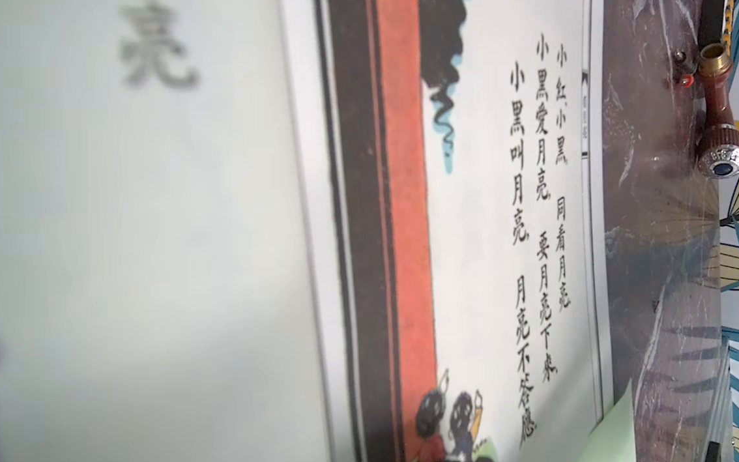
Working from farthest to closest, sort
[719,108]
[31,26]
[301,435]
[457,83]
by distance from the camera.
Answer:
1. [719,108]
2. [457,83]
3. [301,435]
4. [31,26]

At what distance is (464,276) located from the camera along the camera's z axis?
0.102 m

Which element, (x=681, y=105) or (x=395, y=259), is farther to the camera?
(x=681, y=105)

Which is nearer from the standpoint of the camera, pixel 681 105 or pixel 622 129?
pixel 622 129

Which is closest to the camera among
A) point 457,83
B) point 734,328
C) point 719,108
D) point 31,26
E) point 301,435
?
point 31,26

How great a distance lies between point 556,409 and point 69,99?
147 millimetres

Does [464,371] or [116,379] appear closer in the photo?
[116,379]

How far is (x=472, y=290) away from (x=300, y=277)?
48mm

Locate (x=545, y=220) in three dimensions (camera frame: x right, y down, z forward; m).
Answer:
(0.057, -0.003, 0.132)

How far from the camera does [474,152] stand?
0.338 feet

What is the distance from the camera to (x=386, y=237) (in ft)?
0.278

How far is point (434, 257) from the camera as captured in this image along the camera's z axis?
95 mm

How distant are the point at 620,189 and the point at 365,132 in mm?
163

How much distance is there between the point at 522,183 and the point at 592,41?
3.24 inches

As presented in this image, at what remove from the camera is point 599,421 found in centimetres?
17.2

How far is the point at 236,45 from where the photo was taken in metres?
0.064

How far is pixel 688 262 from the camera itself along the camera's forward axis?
1.065 ft

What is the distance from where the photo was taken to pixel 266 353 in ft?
0.227

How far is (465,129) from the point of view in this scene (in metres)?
0.100

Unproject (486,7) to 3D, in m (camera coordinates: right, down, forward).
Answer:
(0.029, -0.052, 0.105)

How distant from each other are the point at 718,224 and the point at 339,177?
24.10 inches

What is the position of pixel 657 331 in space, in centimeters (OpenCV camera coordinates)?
(18.1, 6.0, 24.6)
